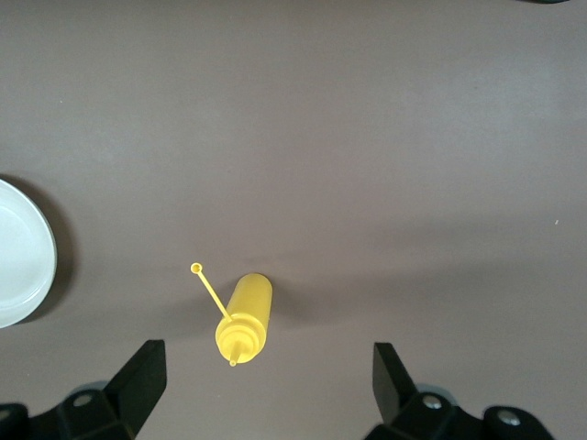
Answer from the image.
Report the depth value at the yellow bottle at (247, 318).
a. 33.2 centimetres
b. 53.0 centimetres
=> a
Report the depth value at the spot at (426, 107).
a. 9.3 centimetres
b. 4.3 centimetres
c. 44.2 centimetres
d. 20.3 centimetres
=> c
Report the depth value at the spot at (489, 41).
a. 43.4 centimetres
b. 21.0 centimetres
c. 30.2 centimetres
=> a
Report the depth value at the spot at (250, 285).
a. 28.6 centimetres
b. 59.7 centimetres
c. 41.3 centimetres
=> c
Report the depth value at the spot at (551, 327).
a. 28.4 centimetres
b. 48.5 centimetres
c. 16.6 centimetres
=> b
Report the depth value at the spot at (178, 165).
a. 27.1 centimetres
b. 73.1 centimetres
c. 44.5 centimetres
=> c
